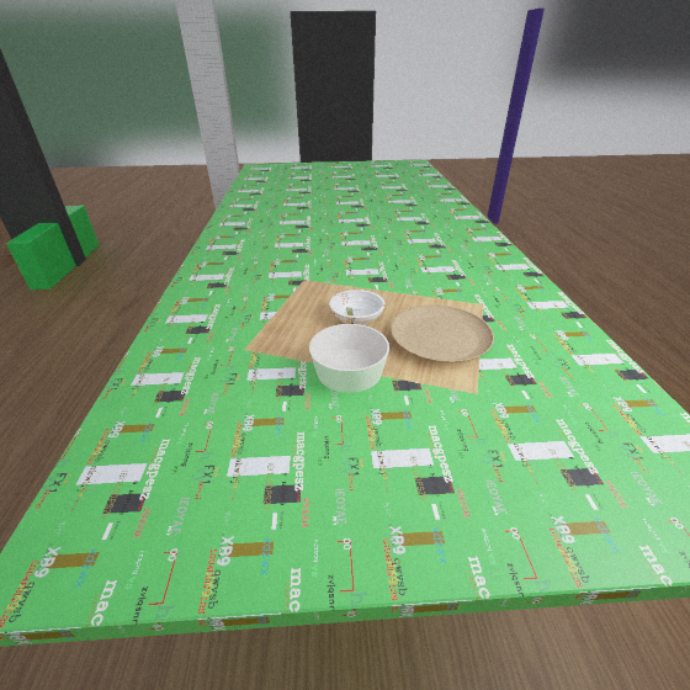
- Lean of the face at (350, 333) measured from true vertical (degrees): 10
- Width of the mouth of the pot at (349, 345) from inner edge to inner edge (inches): 4.2
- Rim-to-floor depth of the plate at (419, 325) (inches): 0.5
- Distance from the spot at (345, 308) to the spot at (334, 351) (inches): 5.1
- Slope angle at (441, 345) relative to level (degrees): 0
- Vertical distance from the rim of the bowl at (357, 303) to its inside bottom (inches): 1.1
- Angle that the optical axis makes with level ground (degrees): 36
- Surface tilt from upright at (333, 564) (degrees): 90
